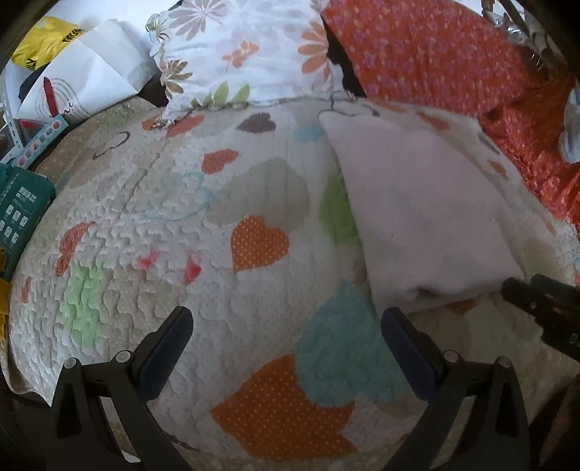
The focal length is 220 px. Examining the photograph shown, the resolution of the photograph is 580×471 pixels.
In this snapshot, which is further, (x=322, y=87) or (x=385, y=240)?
(x=322, y=87)

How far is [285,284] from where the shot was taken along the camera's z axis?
0.17 meters

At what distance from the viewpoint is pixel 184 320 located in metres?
0.10

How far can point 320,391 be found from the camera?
0.399 ft

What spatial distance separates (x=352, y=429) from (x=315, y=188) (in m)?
0.23

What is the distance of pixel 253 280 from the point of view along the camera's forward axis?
175mm

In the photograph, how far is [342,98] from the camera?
0.40 meters

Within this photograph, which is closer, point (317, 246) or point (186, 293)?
point (186, 293)

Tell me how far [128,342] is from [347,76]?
645 mm

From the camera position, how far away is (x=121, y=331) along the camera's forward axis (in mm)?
141

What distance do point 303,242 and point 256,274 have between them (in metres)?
0.05

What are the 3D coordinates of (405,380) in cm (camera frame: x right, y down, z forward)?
(8.3, 9.7, 11.8)

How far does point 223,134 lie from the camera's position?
340 mm

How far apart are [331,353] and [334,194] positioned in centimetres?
16.2

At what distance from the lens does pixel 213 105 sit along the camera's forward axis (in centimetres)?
39.8

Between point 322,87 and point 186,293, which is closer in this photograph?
point 186,293

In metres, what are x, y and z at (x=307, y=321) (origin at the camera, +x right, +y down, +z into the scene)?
(0.015, 0.057, 0.152)

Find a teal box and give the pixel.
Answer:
(21, 203)
